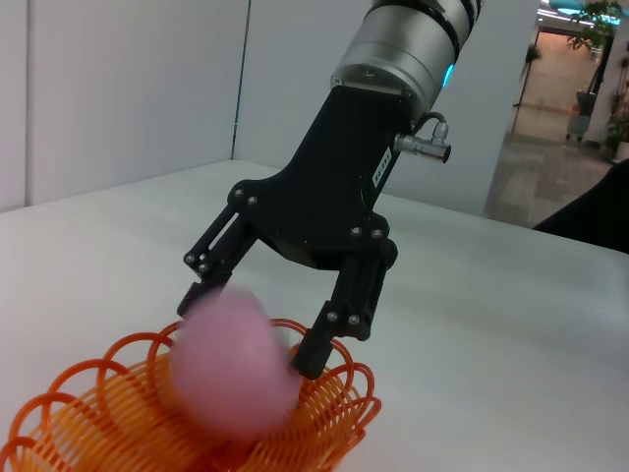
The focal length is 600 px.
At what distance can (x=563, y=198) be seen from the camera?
9.151ft

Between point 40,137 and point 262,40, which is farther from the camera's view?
point 262,40

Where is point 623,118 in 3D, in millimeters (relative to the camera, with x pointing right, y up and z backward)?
(1788, 683, -3426)

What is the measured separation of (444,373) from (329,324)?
0.593ft

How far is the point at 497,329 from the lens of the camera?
0.46m

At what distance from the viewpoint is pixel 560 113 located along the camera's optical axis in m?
3.48

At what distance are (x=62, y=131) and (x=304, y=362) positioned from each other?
0.44m

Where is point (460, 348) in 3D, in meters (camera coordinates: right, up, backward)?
(0.106, -0.077, -0.419)

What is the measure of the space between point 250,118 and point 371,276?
2.141ft

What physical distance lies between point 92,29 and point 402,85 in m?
0.42

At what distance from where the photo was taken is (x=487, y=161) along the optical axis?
0.77 meters

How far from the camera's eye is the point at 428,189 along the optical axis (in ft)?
2.64

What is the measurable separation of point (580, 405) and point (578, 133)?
3.48 m

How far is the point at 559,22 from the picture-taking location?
10.982 feet

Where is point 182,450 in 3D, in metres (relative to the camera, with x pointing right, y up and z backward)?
(-0.057, -0.096, -0.273)

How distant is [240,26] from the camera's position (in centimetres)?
79.9

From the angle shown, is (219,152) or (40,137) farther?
(219,152)

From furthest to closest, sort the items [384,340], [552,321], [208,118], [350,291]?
1. [208,118]
2. [552,321]
3. [384,340]
4. [350,291]

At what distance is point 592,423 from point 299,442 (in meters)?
0.18

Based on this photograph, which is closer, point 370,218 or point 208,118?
point 370,218

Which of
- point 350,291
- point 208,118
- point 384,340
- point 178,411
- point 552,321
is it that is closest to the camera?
point 350,291

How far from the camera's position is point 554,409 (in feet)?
1.19

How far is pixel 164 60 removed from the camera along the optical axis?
67.9 centimetres
